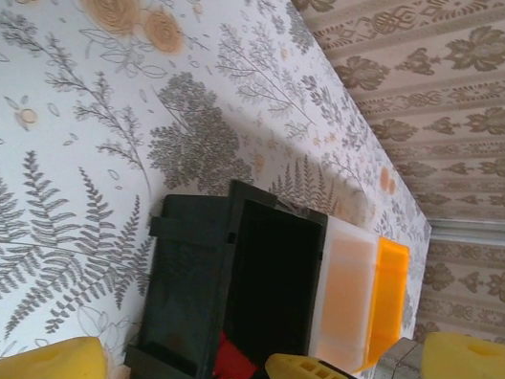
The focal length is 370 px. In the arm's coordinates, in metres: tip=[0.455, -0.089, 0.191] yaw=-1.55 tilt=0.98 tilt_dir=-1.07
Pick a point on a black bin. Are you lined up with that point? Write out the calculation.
Black bin: pixel (252, 291)
Spot straight below the gripper: (8, 271)
Error right in the picture ~ 0.183 m
Error up in the picture ~ -0.047 m
Picture right, in the arm's axes = (cos(yaw), sin(yaw)) = (cos(-1.55), sin(-1.55)) = (0.021, -1.000)
Picture up, in the arm's axes = (-sin(yaw), cos(yaw)) = (1.000, 0.021)
Move = error right * picture right + error up * picture up = 0.183 * (0.021, -1.000) + (-0.047) * (1.000, 0.021) = (-0.043, -0.184) m
Target = tip + move = (0.455, -0.089) + (-0.043, -0.184) = (0.412, -0.273) m
Distance to move = sqrt((-0.043)**2 + (-0.184)**2) = 0.189 m
Lined up (within 0.02 m)? 0.189 >= 0.02, so no
